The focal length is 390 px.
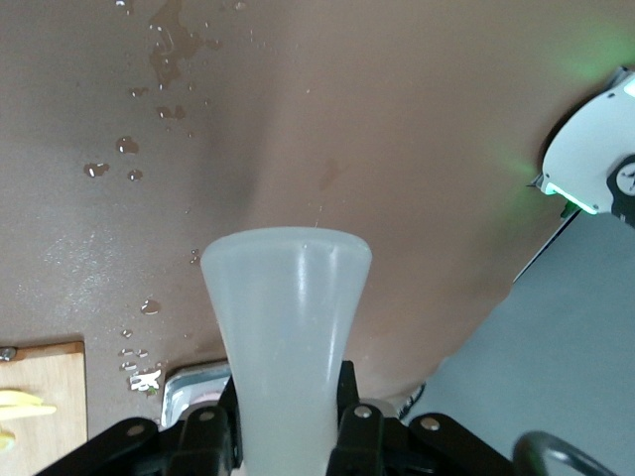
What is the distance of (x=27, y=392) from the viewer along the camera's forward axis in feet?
1.43

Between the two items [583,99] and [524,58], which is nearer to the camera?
[524,58]

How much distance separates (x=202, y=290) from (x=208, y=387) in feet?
0.59

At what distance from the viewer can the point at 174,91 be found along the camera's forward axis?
299 millimetres

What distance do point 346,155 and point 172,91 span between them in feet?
0.61

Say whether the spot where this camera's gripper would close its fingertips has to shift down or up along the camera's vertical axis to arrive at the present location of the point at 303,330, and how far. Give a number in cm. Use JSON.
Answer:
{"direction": "up", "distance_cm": 3.0}

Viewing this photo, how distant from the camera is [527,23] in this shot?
388 mm

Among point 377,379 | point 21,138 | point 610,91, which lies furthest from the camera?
point 377,379

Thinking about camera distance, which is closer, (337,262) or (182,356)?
(337,262)

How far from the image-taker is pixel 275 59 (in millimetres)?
314

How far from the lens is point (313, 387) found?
0.13m

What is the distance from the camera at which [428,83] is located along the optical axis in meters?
0.39

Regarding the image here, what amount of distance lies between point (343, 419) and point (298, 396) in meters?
0.02

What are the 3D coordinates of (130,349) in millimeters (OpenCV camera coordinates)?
(-242, 141, 487)

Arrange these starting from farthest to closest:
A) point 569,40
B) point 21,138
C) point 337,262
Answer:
point 569,40, point 21,138, point 337,262

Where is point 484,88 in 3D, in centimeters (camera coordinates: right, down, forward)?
(18.4, -16.9, 42.6)

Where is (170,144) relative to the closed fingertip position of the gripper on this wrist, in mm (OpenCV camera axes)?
(-117, -141, 163)

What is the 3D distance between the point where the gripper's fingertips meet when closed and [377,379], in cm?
82.2

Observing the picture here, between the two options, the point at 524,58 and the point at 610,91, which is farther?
the point at 610,91

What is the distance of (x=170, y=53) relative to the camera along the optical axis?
0.28m

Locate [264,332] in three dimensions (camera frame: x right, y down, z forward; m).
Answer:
(-0.018, 0.031, 0.127)

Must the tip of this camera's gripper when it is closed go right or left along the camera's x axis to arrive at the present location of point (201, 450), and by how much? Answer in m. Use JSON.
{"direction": "left", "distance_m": 0.019}

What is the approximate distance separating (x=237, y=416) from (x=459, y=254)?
23.59 inches

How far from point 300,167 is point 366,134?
3.09 inches

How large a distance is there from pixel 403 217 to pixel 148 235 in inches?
12.70

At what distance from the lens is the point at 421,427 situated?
0.11m

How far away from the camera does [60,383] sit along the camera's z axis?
45.0 centimetres
